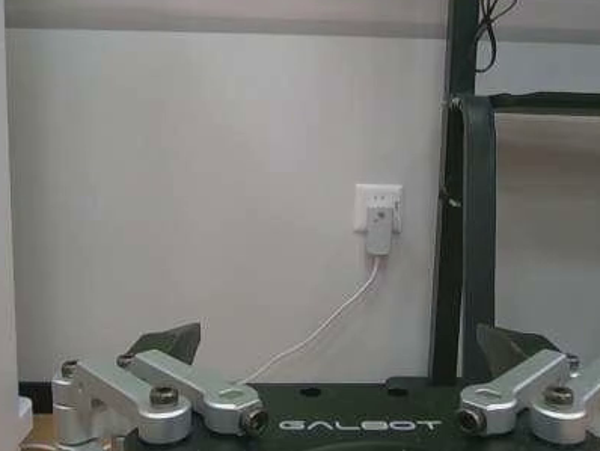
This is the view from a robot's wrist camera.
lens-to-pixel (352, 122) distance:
40.1 inches
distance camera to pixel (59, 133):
39.5 inches
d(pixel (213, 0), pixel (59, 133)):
13.6 inches
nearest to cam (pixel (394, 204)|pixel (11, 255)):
Pixel (11, 255)
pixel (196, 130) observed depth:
39.8 inches
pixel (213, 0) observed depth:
38.3 inches
